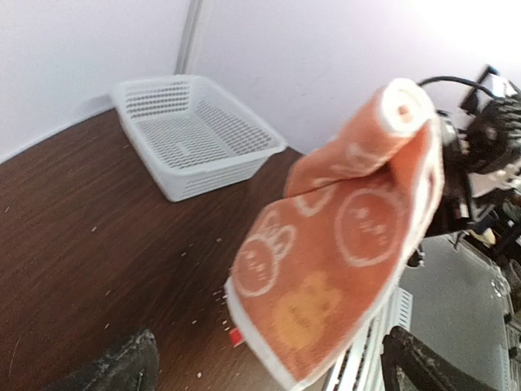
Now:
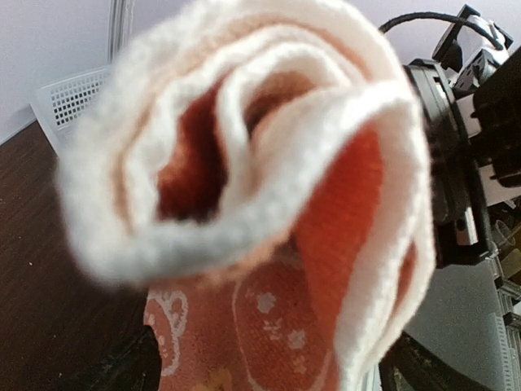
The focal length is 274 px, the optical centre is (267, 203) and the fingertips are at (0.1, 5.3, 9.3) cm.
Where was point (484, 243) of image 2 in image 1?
[471, 217]
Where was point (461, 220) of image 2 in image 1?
[457, 202]
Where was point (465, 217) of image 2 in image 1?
[459, 201]
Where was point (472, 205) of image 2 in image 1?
[464, 195]
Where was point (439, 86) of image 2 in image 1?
[449, 126]
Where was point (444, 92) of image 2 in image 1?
[453, 129]
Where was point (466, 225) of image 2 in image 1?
[460, 206]
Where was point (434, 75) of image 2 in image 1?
[447, 119]
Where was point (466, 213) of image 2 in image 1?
[460, 199]
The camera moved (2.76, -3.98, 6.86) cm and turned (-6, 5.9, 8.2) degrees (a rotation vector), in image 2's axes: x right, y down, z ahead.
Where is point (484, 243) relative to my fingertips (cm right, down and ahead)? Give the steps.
In image 1: (471, 217)
Lens distortion: too large to triangulate
Depth ≈ 9.5 cm
Right of the camera ≈ 9.6 cm
Down from the camera ≈ 1.7 cm
Offset = (right, down, depth) − fingertips = (9.6, 1.7, 9.5) − (0.1, 5.3, 9.3) = (9.5, -3.6, 0.2) cm
Between the fingers? no
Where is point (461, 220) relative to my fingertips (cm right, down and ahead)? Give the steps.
In image 1: (457, 202)
Lens distortion: too large to triangulate
Depth ≈ 10.1 cm
Right of the camera ≈ 8.7 cm
Down from the camera ≈ 0.7 cm
Offset = (right, down, depth) − fingertips = (8.7, 0.7, 10.1) − (0.1, 5.3, 9.3) = (8.6, -4.6, 0.8) cm
Between the fingers? no
